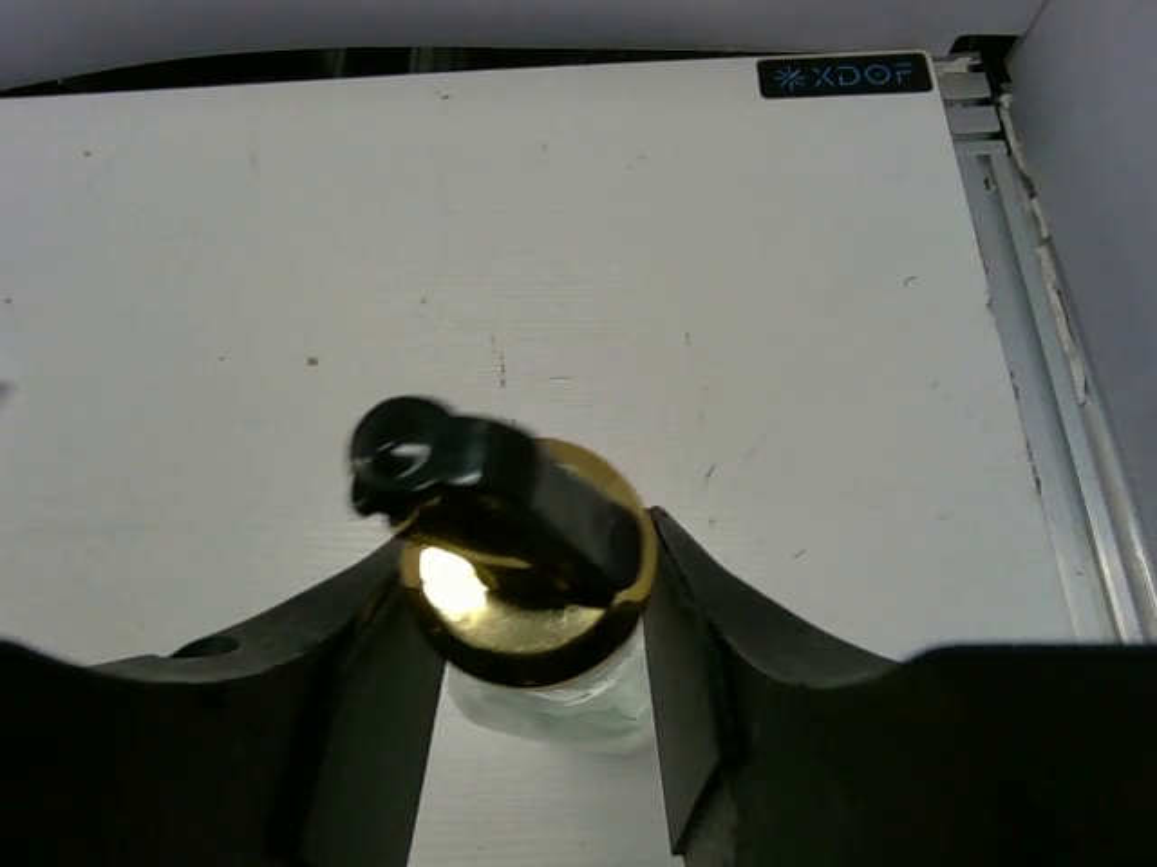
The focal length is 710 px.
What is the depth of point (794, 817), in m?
0.05
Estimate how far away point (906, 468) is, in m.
0.36
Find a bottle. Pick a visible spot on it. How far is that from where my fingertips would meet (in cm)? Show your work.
Where the fingertips would meet: at (549, 523), depth ≈ 14.9 cm
Bottle: at (532, 550), depth ≈ 7.7 cm
Ahead = object depth − fingertip depth = 7.7 − 14.9 = -7.2 cm
Right of the fingertips ≈ 0.1 cm
Down from the fingertips ≈ -0.5 cm
Distance = √(ahead² + right² + down²) = √((-7.2)² + 0.1² + (-0.5)²) = 7.2 cm
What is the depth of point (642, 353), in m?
0.40
